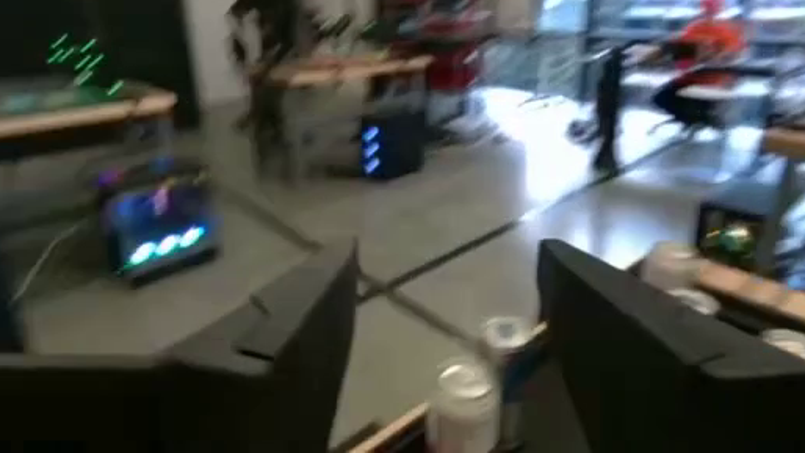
- vertical aim offset for the soda can at (464,408), gripper frame: 0.294 meters down
- the soda can at (464,408) side relative to gripper (left/right): right
- the soda can at (464,408) depth from viewpoint: 0.452 meters
